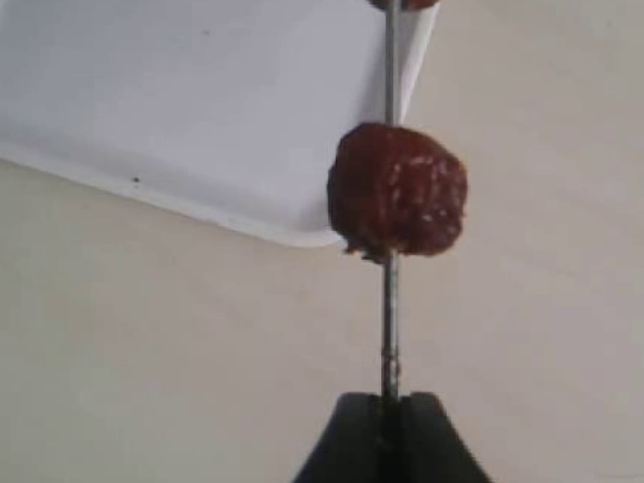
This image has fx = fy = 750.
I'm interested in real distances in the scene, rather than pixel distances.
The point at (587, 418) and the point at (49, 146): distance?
Approximately 9.7 inches.
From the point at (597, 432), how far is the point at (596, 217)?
Estimated: 3.4 inches.
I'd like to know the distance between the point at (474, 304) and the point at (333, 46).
4.8 inches
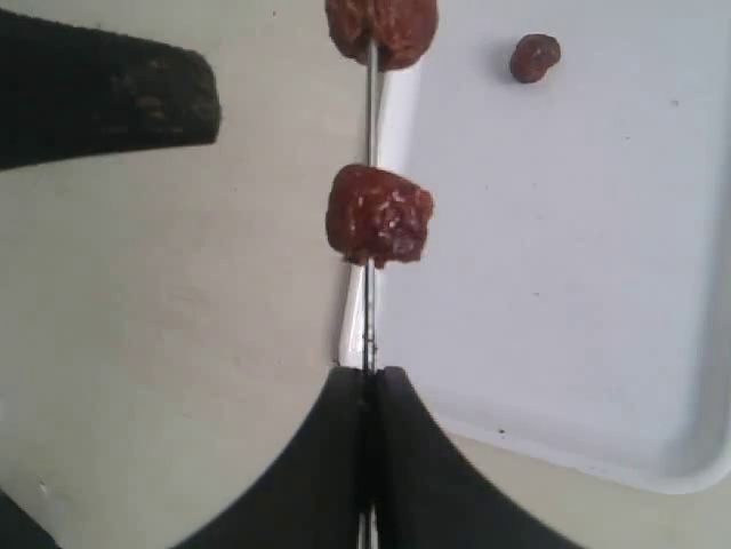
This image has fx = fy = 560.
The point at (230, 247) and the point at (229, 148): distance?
Approximately 2.8 inches.
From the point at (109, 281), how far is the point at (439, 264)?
Estimated: 11.2 inches.
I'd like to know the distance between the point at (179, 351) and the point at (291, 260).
4.5 inches
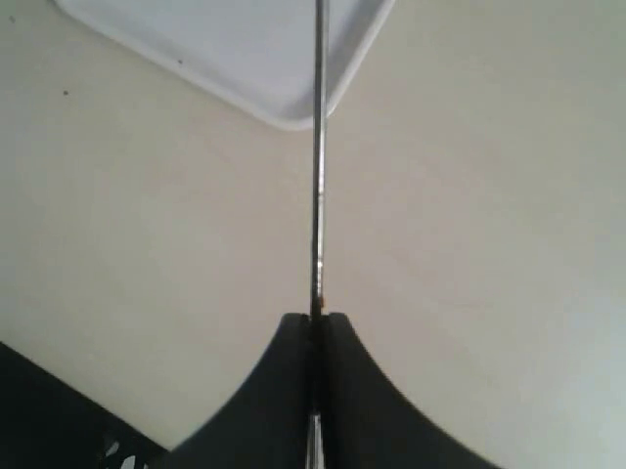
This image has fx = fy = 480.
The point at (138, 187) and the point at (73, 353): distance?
Approximately 4.7 inches.
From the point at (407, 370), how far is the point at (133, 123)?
Estimated: 9.4 inches.
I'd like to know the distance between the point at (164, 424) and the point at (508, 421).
9.0 inches
